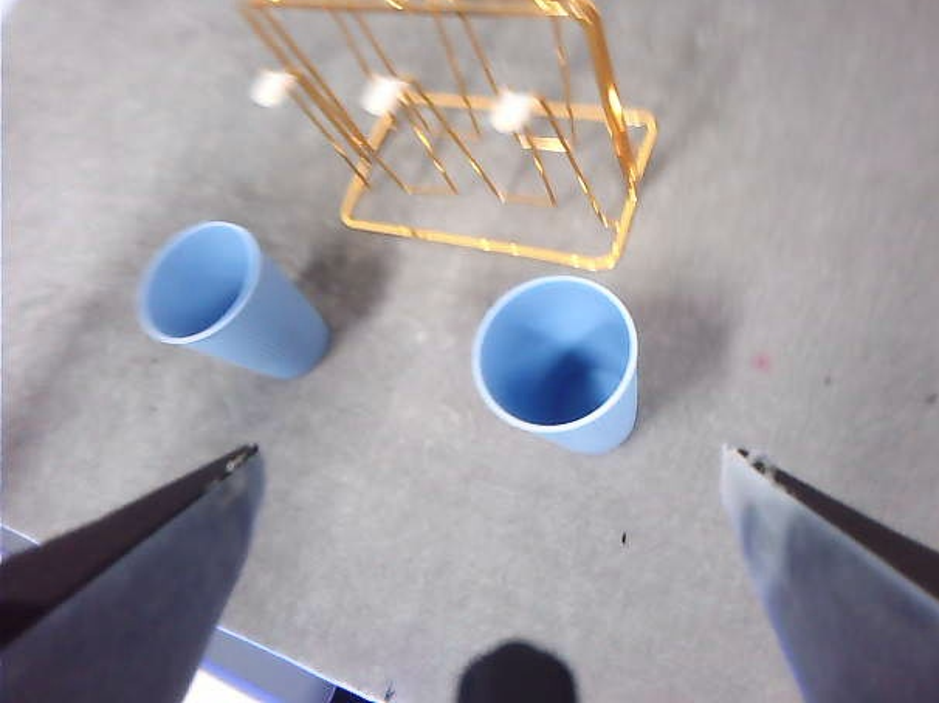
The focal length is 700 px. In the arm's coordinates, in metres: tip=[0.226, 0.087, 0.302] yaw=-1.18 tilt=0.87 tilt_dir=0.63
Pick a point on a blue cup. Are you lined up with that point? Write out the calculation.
Blue cup: at (214, 296)
Where the gripper would land if lowered vertically: (647, 609)
Gap right in the picture: about -0.278 m
Gap up in the picture: about 0.203 m
Picture right, in the arm's axes = (cos(yaw), sin(yaw)) = (cos(-1.18), sin(-1.18)) = (0.381, -0.925)
Picture up, in the arm's axes = (-sin(yaw), cos(yaw)) = (0.925, 0.381)
Move = gap right * picture right + gap up * picture up = -0.278 * (0.381, -0.925) + 0.203 * (0.925, 0.381) = (0.082, 0.334) m
Target = tip + move = (0.226, 0.087) + (0.082, 0.334) = (0.308, 0.421) m
Distance to move = sqrt(0.082^2 + 0.334^2) = 0.344 m
Lined up (within 0.02 m)? 0.344 >= 0.02, so no
